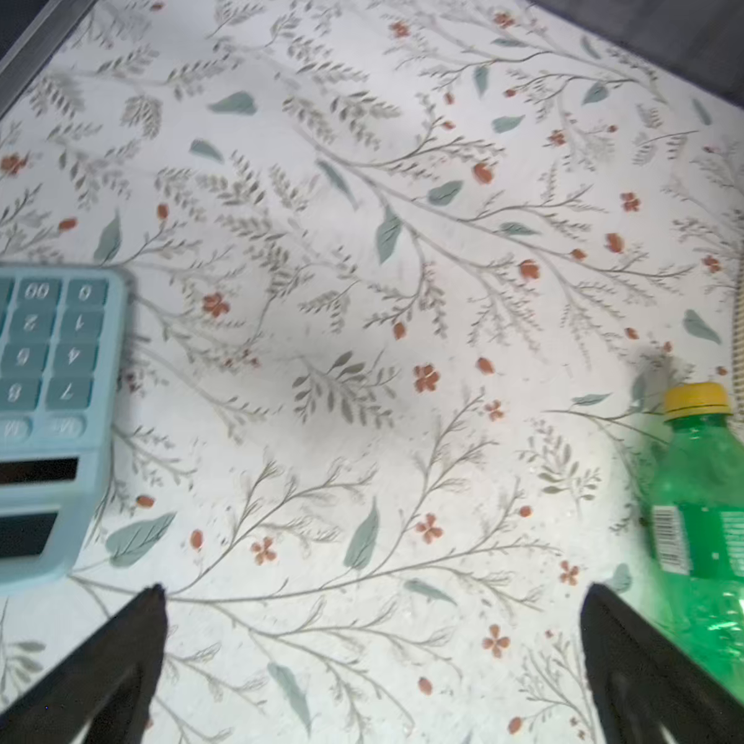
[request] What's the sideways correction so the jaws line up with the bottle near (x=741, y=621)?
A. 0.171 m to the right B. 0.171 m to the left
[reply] A.
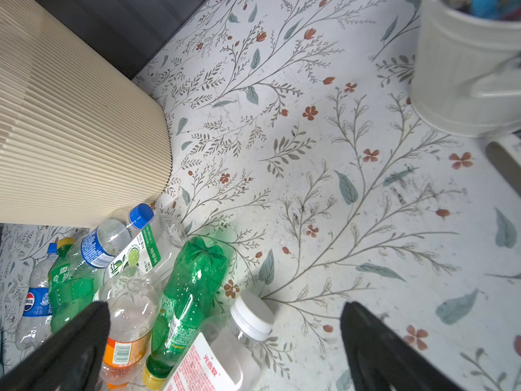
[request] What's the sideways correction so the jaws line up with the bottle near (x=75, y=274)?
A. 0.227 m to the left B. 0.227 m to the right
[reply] A.
